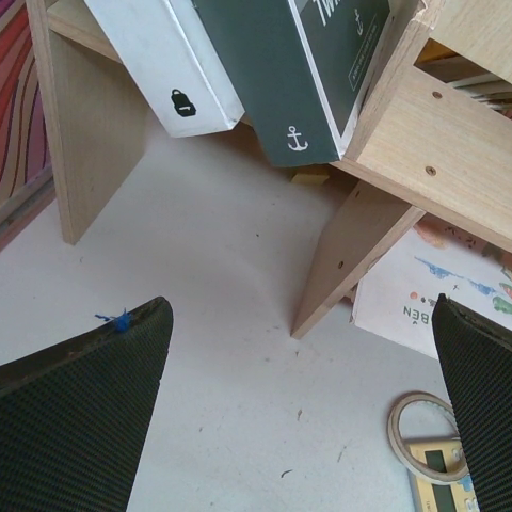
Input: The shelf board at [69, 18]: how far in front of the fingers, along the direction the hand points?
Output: About 16.1cm
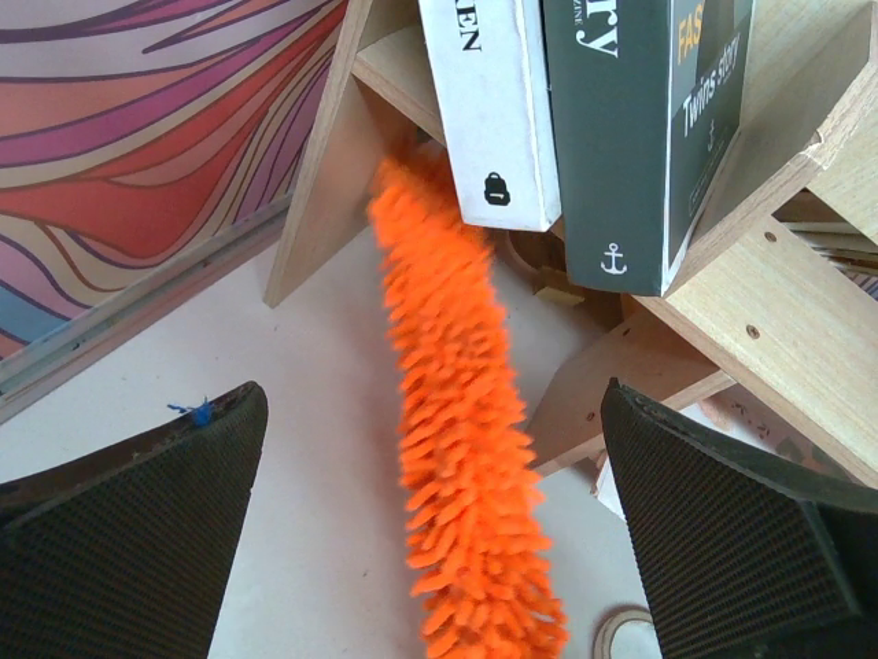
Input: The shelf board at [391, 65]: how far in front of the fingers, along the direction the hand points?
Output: About 18.1cm
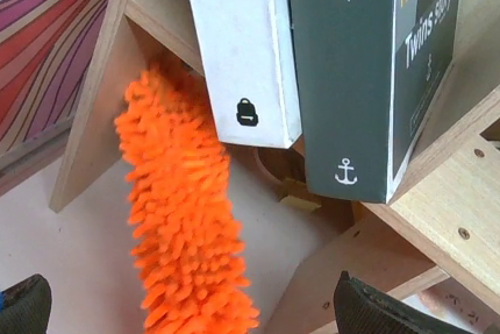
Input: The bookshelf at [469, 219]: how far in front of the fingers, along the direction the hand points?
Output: About 10.7cm
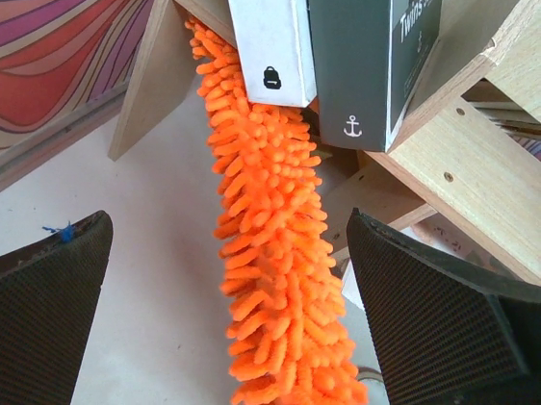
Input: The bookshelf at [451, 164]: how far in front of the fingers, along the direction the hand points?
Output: About 11.1cm
